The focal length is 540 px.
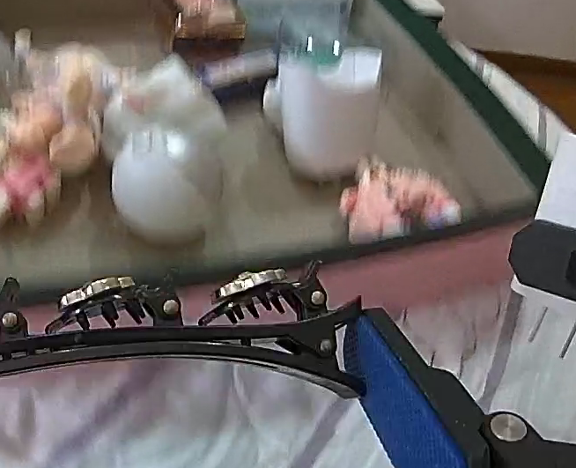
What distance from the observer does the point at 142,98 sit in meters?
0.21

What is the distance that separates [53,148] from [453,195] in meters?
0.21

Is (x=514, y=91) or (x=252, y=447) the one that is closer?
(x=252, y=447)

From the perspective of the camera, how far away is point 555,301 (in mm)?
142

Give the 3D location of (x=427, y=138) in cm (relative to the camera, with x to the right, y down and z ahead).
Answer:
(8.4, -5.3, 31.0)

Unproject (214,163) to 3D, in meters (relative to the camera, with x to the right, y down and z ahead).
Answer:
(-0.029, -0.028, 0.211)

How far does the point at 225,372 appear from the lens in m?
0.20

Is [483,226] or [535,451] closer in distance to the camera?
[535,451]

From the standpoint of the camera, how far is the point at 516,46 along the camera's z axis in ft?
6.26

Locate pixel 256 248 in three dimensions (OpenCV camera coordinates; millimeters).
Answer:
(-13, 6, 234)

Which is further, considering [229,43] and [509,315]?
[229,43]

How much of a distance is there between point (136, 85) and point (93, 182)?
5.1 centimetres

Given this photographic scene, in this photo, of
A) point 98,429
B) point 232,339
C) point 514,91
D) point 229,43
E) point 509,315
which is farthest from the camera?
point 514,91

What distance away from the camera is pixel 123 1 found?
1.003ft

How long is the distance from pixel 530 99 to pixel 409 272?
258mm

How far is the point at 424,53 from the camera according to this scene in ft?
0.99

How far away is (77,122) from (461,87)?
0.20 m

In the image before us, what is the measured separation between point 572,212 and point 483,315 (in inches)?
4.54

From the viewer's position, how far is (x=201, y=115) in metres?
0.22

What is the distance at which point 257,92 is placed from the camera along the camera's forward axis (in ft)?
0.96

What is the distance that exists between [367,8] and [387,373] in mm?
299

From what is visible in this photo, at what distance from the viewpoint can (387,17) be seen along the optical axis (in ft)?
1.07

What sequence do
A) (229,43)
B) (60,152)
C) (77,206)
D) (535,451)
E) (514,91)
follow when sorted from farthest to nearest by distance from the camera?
(514,91), (229,43), (77,206), (60,152), (535,451)
